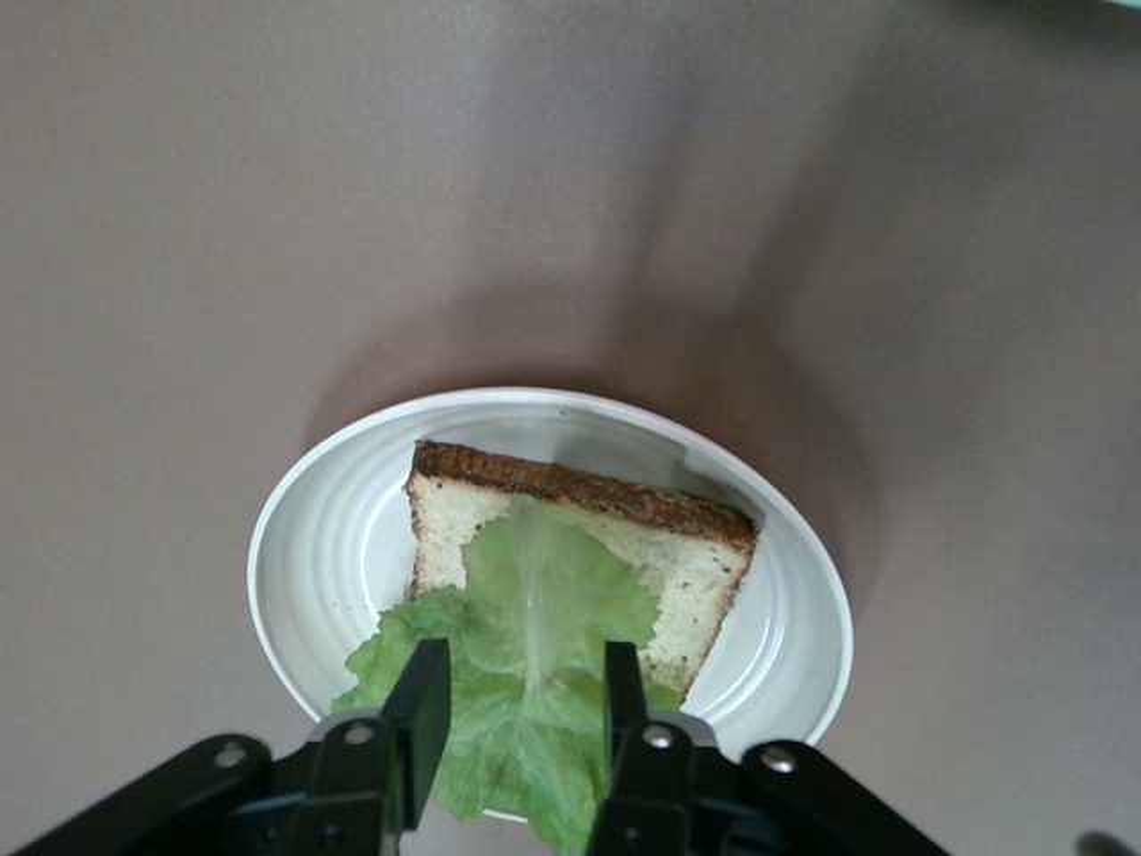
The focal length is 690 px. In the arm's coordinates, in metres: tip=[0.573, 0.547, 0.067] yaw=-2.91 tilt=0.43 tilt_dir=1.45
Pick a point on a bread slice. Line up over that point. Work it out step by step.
Bread slice: at (599, 535)
Where the gripper would land: (536, 655)
Gap right in the image ~ 0.009 m
Gap up in the image ~ 0.001 m
Image right, in the arm's axes = (cos(yaw), sin(yaw)) = (cos(-2.91), sin(-2.91)) = (-0.973, -0.230)
Image up, in the arm's axes = (-sin(yaw), cos(yaw)) = (0.230, -0.973)
Move = gap right * image right + gap up * image up = 0.009 * (-0.973, -0.230) + 0.001 * (0.230, -0.973) = (-0.009, -0.003) m
New position = tip + move = (0.573, 0.547) + (-0.009, -0.003) = (0.564, 0.544) m
Length of the move = sqrt((-0.009)**2 + (-0.003)**2) = 0.009 m
Already lined up (within 0.02 m)? 0.009 < 0.02, so yes
